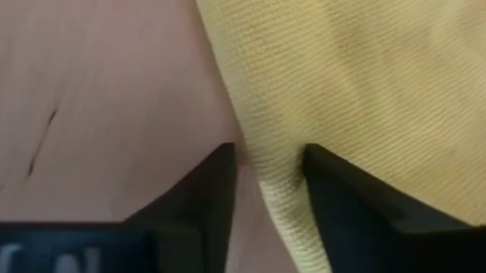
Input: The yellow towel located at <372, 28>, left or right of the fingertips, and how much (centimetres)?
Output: 3.9cm right.
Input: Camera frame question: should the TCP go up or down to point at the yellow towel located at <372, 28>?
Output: Up.
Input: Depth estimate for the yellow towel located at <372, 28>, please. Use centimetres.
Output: 11.2cm.
